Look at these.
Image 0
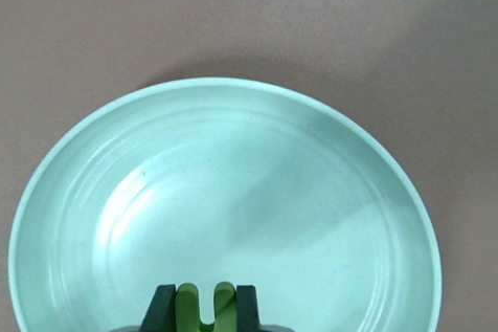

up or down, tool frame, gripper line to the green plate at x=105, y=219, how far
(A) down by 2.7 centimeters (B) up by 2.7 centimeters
B
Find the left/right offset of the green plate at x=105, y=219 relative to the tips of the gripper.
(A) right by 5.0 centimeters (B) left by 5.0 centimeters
B
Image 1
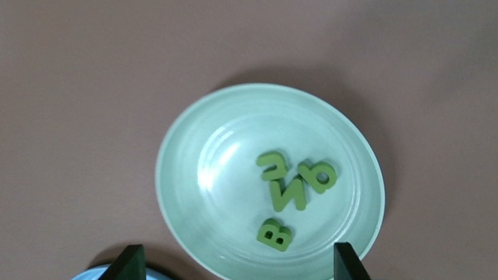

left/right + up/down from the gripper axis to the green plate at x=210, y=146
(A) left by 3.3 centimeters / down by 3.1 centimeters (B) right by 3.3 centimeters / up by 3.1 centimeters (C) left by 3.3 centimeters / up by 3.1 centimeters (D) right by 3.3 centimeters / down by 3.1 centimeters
C
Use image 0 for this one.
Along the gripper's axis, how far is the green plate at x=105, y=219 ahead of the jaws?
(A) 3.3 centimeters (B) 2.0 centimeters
A
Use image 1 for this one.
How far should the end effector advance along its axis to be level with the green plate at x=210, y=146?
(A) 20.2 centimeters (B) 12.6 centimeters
B
